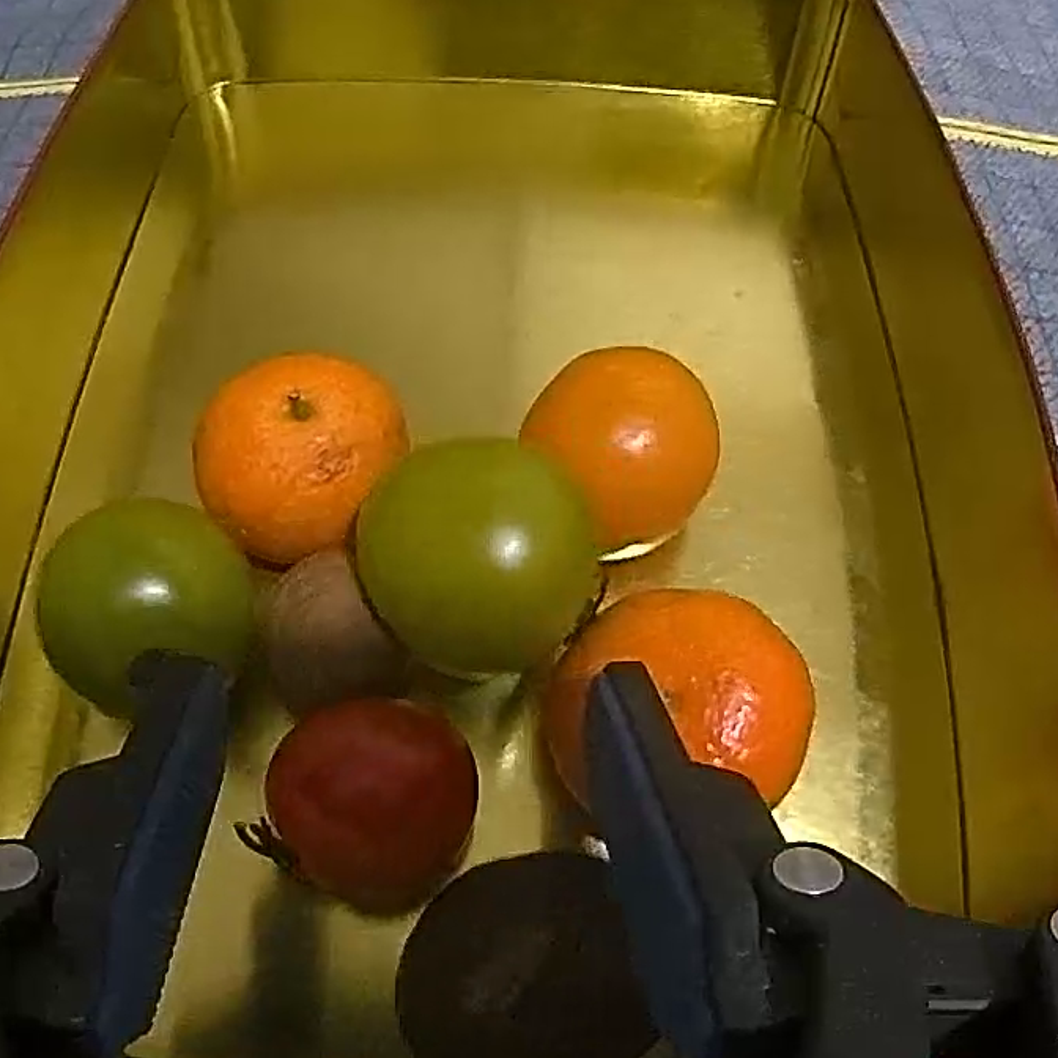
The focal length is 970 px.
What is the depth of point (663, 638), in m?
0.133
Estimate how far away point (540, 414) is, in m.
0.163
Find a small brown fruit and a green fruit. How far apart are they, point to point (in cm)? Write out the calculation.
Small brown fruit: pixel (329, 646), depth ≈ 14.4 cm
Green fruit: pixel (477, 547), depth ≈ 13.2 cm
Difference in the image plane ≈ 2.7 cm
Depth difference = 14.4 - 13.2 = 1.2 cm
Total distance = √(difference in the image plane² + depth difference²) = √(2.7² + 1.2²) = 3.0 cm
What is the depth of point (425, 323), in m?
0.206
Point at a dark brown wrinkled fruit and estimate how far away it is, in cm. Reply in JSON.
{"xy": [521, 1002], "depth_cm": 10.9}
